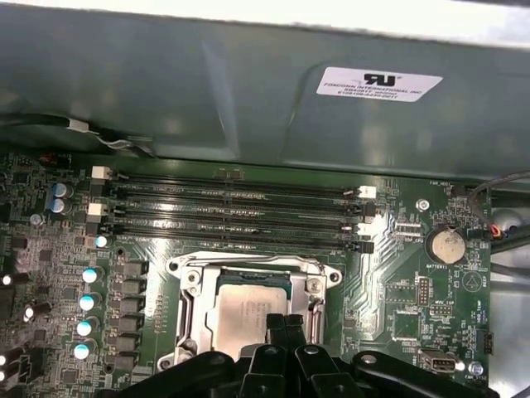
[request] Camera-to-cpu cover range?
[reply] Close to 18.5 cm.
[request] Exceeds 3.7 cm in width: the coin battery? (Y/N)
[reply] N.
